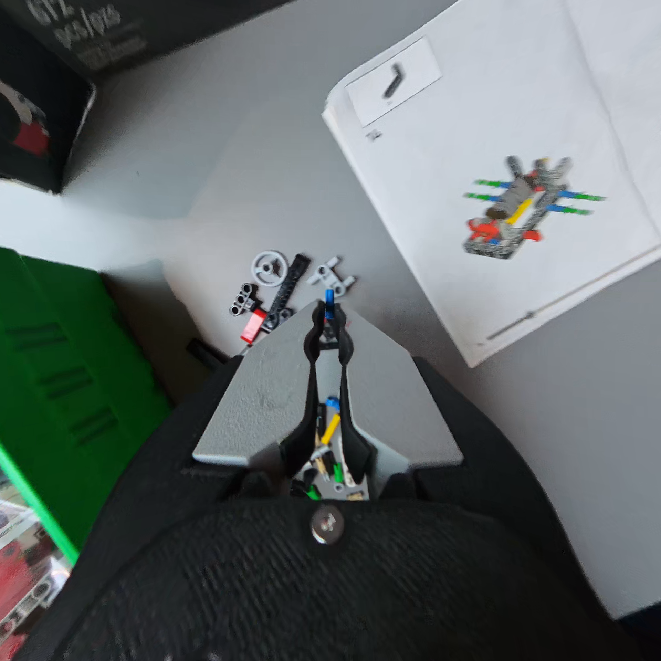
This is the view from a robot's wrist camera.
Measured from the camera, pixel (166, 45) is 15.8 cm away.
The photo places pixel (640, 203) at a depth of 17.5 cm.
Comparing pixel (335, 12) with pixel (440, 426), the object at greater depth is pixel (335, 12).
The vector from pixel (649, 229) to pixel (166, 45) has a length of 31.3 cm.
